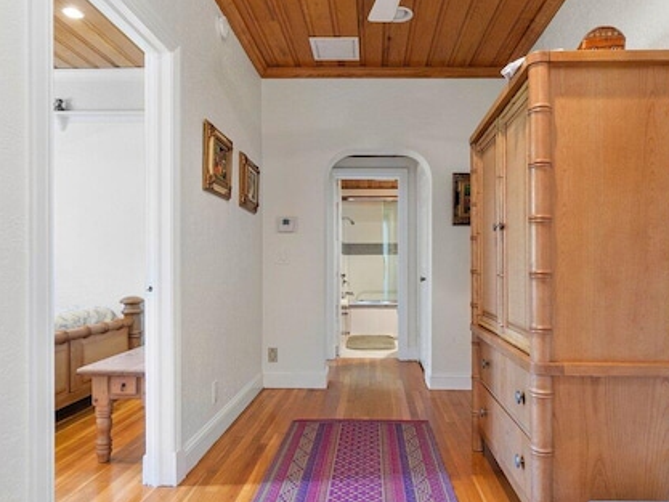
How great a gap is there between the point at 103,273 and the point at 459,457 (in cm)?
331

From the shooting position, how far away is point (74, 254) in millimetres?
4201

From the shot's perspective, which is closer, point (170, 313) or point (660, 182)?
point (660, 182)

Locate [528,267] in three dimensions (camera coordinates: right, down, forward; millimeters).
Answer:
(676, 57, 1609)

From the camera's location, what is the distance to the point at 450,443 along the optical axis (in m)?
2.60

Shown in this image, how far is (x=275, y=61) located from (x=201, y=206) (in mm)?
1755

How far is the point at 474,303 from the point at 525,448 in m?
0.95

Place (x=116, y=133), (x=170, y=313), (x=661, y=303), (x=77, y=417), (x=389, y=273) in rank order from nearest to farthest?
1. (x=661, y=303)
2. (x=170, y=313)
3. (x=77, y=417)
4. (x=116, y=133)
5. (x=389, y=273)

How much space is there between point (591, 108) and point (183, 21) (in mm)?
1865

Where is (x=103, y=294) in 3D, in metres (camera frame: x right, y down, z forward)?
(-2.01, 0.38, 4.19)

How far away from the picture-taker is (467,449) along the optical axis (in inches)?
98.5

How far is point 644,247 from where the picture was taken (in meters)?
1.48

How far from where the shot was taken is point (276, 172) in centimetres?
390

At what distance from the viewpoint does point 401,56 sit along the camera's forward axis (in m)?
3.56

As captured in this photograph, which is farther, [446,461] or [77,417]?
[77,417]

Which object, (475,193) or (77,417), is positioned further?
(77,417)

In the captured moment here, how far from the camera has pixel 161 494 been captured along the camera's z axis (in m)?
2.06

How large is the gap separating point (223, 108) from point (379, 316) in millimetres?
4268

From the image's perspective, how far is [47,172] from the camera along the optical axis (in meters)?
1.34

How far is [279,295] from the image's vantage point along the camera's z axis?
12.7 feet

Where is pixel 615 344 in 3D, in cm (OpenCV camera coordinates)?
(91, 30, 148)

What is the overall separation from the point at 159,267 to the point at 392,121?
2.39 m

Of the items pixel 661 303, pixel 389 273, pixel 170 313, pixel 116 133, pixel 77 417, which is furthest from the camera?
pixel 389 273
